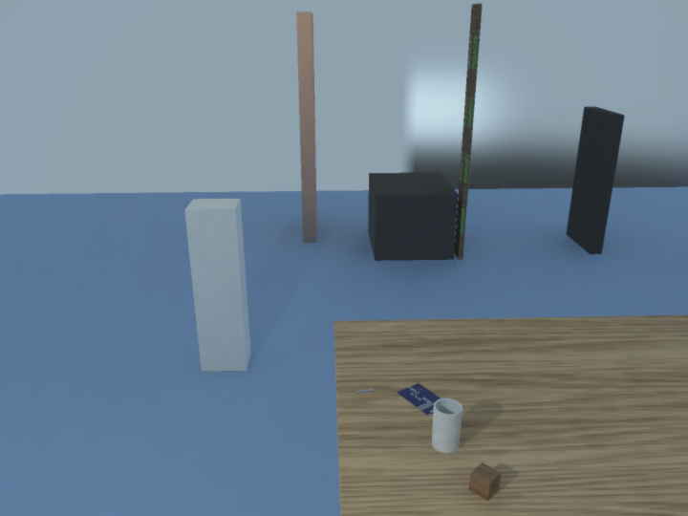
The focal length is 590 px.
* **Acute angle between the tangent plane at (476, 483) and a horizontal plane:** 90 degrees
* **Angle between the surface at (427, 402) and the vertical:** 90 degrees
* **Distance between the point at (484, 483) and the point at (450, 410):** 14 centimetres
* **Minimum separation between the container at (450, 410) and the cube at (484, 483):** 7 centimetres
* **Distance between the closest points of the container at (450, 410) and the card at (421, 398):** 6 centimetres
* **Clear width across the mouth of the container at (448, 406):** 4 centimetres
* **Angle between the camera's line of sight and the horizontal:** 21 degrees
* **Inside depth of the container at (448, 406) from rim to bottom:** 7 centimetres
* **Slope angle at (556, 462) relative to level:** 0 degrees
